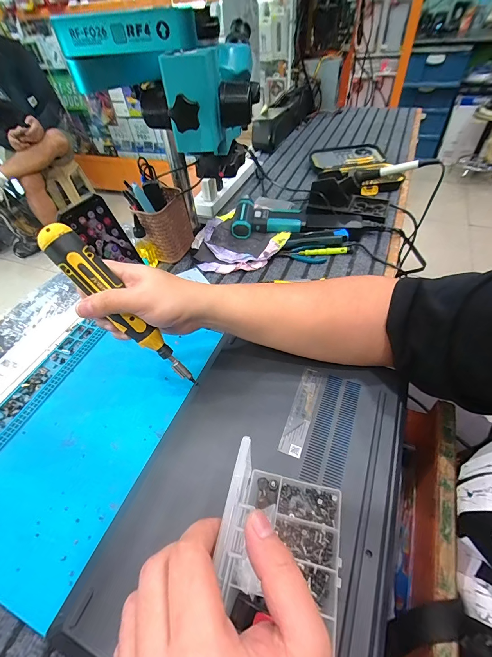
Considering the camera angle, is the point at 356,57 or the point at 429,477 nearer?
the point at 429,477

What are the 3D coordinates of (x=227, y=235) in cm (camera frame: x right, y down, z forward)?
(-3.6, -18.4, 59.9)

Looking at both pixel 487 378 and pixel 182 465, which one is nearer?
pixel 487 378

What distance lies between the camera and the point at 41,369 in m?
0.438

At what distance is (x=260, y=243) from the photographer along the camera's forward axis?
0.578 metres

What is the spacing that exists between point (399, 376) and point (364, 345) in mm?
64

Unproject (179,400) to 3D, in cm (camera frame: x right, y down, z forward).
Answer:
(-8.5, 9.2, 38.9)

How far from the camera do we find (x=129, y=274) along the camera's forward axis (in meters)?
0.332

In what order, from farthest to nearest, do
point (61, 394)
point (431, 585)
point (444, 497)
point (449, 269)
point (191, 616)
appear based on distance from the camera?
point (449, 269), point (61, 394), point (444, 497), point (431, 585), point (191, 616)

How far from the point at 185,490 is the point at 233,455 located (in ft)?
0.190

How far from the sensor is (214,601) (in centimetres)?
14.6

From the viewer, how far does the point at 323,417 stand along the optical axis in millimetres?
342

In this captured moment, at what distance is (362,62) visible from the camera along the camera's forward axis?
134.2cm

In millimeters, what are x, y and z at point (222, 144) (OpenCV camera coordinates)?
(-36, -283, 464)

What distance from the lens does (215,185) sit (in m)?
0.692

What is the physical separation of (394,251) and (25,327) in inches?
27.84

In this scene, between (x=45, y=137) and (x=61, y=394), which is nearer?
(x=61, y=394)

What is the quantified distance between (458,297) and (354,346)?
0.109 m

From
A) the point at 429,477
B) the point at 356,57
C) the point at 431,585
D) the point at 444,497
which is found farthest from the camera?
the point at 356,57

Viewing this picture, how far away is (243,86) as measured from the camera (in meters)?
0.404

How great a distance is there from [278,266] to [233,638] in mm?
497

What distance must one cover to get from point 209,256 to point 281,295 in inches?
11.00

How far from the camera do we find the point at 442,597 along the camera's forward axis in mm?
256
